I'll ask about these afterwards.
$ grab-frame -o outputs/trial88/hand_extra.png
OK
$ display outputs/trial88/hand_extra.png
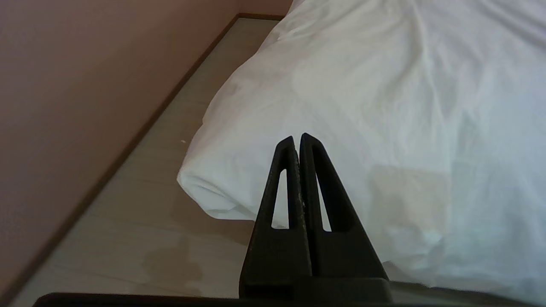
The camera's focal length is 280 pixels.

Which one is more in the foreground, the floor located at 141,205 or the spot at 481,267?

The spot at 481,267 is nearer.

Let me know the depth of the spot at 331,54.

559 millimeters from the camera.

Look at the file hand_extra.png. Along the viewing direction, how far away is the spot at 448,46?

Close to 605 millimeters.

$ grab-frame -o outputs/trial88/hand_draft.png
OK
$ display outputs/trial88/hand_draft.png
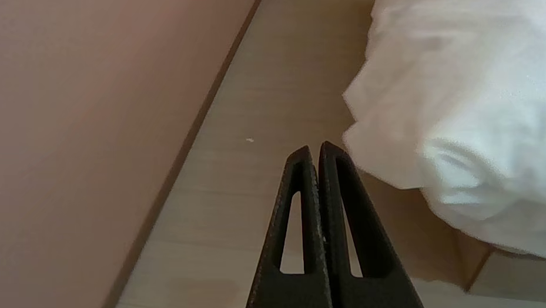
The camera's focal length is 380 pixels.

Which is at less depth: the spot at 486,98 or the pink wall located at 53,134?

The spot at 486,98 is in front.

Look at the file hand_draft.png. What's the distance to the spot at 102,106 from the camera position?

Roughly 867 millimeters from the viewpoint.

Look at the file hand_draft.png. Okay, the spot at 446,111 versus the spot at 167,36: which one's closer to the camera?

The closer one is the spot at 446,111.

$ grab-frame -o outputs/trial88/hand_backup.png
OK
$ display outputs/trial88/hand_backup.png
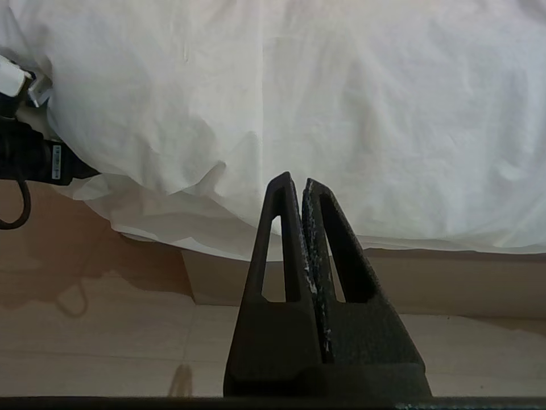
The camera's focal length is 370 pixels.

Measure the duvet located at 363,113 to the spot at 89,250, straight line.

That's roughly 816 millimeters.

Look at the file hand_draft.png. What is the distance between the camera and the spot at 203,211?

Maybe 1140 millimeters.

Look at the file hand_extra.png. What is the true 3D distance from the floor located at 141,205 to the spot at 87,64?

545 millimeters

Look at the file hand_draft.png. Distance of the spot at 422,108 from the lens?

It's about 518 millimeters away.

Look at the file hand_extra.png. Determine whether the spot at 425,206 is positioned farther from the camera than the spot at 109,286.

no

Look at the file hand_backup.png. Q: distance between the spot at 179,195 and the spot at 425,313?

I get 622 millimeters.

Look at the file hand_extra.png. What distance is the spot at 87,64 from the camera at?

It's roughly 973 millimeters from the lens.

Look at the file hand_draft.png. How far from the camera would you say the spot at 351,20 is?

2000 millimeters, roughly.

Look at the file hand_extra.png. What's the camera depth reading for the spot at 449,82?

Maybe 494 millimeters.

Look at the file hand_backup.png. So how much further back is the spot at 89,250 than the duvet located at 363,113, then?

554 millimeters farther.

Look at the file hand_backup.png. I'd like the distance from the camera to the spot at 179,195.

430 millimeters from the camera.

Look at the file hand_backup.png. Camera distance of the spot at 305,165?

Depth: 395 millimeters.

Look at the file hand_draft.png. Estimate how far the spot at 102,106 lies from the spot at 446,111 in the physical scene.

Just about 717 millimeters.

